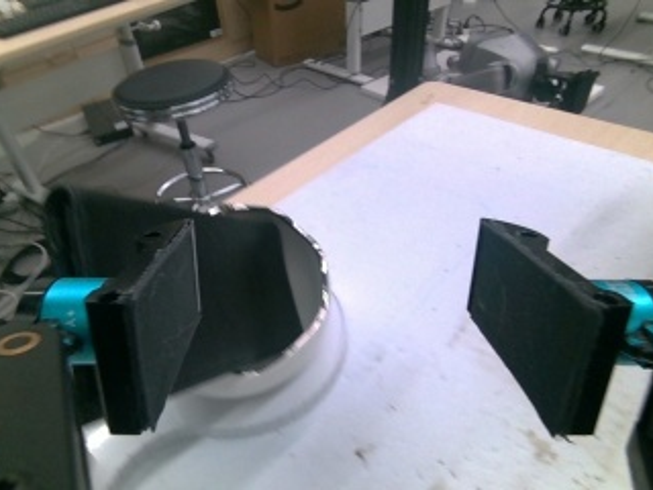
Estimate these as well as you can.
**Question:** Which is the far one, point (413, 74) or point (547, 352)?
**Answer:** Farther: point (413, 74)

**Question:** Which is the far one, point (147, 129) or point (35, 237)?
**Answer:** Farther: point (147, 129)

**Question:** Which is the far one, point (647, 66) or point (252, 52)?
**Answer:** Farther: point (252, 52)

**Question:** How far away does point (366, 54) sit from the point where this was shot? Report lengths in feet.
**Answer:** I'd estimate 8ft.

